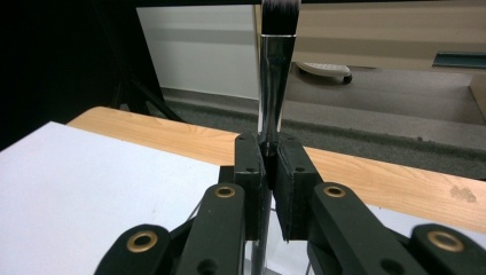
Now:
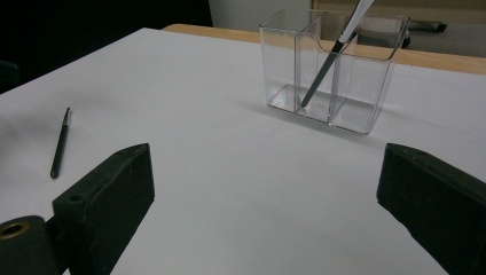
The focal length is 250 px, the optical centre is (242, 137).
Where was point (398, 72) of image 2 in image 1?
hidden
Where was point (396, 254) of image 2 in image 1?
out of view
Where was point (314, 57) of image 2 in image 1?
out of view
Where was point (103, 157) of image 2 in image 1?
out of view
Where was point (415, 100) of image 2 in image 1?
out of view
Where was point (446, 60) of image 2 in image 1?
[411, 177]
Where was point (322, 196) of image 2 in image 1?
out of view
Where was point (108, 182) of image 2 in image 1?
on the gripper
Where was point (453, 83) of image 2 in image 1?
hidden
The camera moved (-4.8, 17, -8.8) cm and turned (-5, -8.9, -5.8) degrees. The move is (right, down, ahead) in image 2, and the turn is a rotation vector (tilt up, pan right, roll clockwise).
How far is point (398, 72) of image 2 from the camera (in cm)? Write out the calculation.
In image 1: hidden, so can't triangulate
Depth ~ 33.8 cm
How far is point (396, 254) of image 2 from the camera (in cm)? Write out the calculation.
In image 1: out of view, so can't triangulate
Depth ~ 17.4 cm
